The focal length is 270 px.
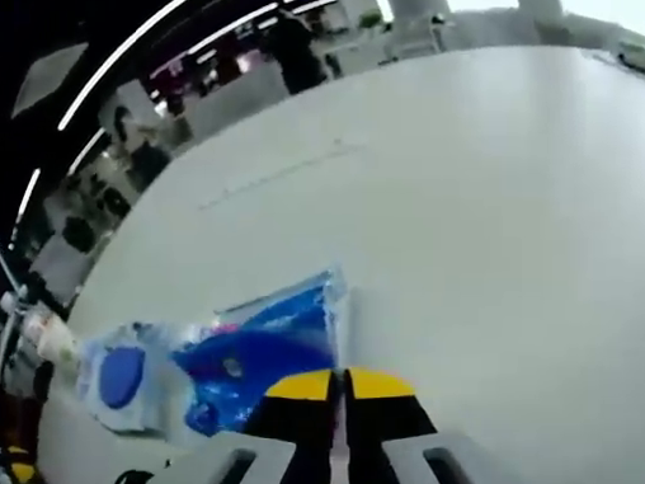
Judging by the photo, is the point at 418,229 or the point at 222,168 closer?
the point at 418,229

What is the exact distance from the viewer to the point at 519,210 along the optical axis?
6.94 inches

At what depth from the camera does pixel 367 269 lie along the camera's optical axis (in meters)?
0.199

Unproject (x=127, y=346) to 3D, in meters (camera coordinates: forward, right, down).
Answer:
(0.231, -0.223, 0.116)

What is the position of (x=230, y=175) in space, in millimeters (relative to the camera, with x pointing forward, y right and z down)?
(471, -171, -123)

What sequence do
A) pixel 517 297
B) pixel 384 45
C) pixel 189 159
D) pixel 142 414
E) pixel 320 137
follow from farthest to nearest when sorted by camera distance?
pixel 384 45 > pixel 189 159 > pixel 320 137 > pixel 142 414 > pixel 517 297

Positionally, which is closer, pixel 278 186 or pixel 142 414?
pixel 142 414

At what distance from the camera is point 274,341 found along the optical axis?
14.3 centimetres

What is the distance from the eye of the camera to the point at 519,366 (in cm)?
10.6

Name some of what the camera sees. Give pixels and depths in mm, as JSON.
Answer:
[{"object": "blue packet", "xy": [249, 357], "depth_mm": 150}, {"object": "bench", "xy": [522, 205], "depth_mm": 178}]

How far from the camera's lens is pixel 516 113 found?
278mm

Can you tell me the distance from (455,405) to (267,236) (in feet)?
0.764

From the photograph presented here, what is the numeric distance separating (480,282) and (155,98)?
13.319ft

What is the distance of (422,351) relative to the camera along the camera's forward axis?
0.140 meters

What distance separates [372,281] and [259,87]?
98.0cm

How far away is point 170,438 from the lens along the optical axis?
14.7 cm

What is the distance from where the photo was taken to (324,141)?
40.7 cm

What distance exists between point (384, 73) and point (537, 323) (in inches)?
30.05
